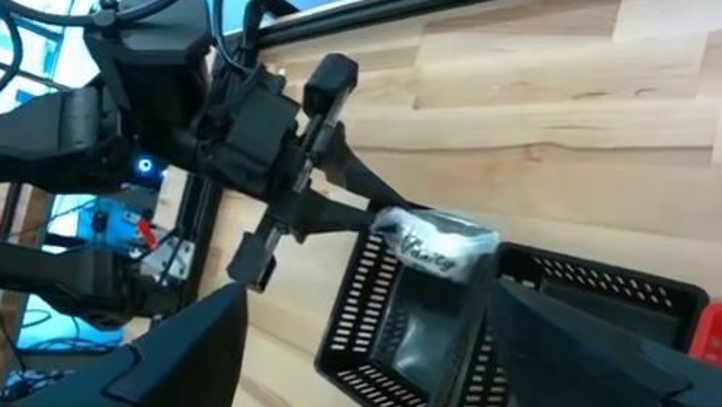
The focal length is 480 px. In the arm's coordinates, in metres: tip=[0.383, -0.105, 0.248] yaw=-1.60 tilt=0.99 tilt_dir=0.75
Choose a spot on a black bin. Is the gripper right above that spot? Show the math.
Black bin: pixel (652, 304)
Going straight down, the gripper lands at: (666, 341)
Offset right in the picture: about -0.002 m
Offset up in the picture: about 0.021 m
Picture right, in the arm's axes = (cos(yaw), sin(yaw)) = (cos(-1.60), sin(-1.60)) = (-0.029, -1.000)
Picture up, in the arm's axes = (-sin(yaw), cos(yaw)) = (1.000, -0.029)
Move = offset right * picture right + offset up * picture up = -0.002 * (-0.029, -1.000) + 0.021 * (1.000, -0.029) = (0.021, 0.001) m
Target = tip + move = (0.383, -0.105) + (0.021, 0.001) = (0.404, -0.104) m
Length of the move = sqrt(0.021^2 + 0.001^2) = 0.021 m
Lined up (within 0.02 m)? 0.021 >= 0.02, so no
